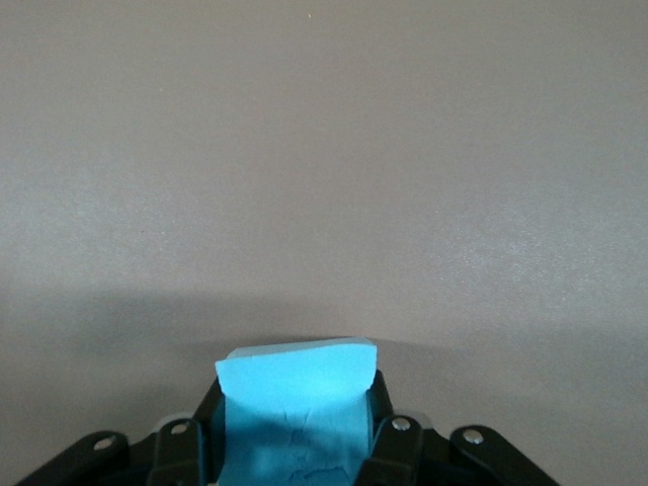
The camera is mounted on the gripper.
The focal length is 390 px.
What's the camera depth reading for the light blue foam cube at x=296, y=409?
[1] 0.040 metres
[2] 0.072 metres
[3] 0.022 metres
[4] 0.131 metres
[4] 0.131 metres

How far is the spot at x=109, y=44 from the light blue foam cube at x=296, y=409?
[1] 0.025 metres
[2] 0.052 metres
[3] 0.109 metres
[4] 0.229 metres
[4] 0.229 metres

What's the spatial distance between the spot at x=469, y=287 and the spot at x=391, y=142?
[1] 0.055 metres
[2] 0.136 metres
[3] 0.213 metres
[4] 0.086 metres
[4] 0.086 metres

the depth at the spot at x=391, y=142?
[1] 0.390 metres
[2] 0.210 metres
[2] 0.210 metres

